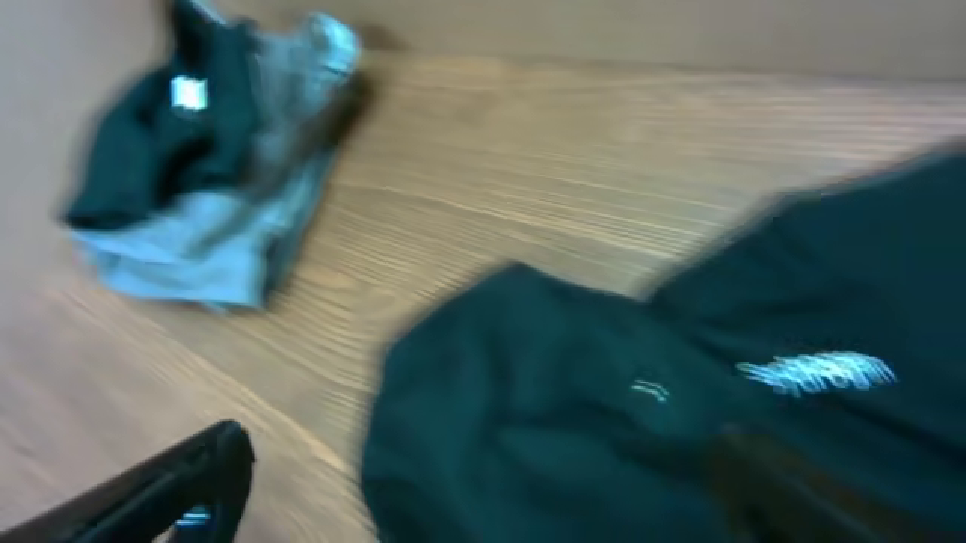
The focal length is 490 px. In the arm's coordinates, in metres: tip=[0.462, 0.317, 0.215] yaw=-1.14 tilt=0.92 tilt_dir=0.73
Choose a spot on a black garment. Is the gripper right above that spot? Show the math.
Black garment: at (169, 151)
Spot straight below the gripper: (606, 479)
Offset right in the image ≈ -0.321 m
Offset up in the image ≈ 0.248 m
Image right, in the arm's axes = (cos(yaw), sin(yaw)) = (cos(-1.14), sin(-1.14)) = (0.418, -0.909)
Image up, in the arm's axes = (-sin(yaw), cos(yaw)) = (0.909, 0.418)
Move = offset right × image right + offset up × image up = -0.321 × (0.418, -0.909) + 0.248 × (0.909, 0.418) = (0.091, 0.395) m
Goal = tip + move = (0.462, 0.317) + (0.091, 0.395) = (0.553, 0.712) m
Distance to move = √(0.091² + 0.395²) = 0.405 m
Lined up (within 0.02 m)? 0.405 ≥ 0.02, so no
